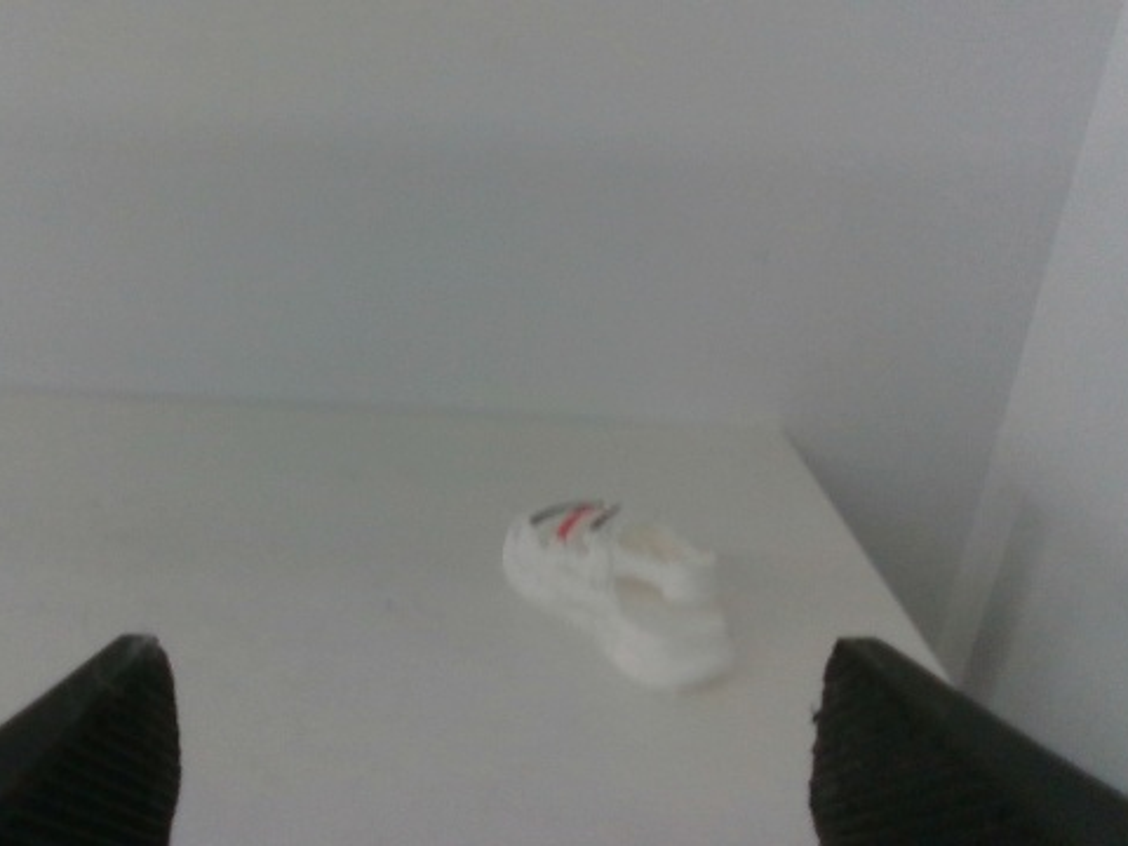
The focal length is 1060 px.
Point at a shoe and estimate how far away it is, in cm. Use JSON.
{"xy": [619, 591], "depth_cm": 43.5}
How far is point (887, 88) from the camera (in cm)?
58.6
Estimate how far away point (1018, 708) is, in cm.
63.2
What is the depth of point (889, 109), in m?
0.590
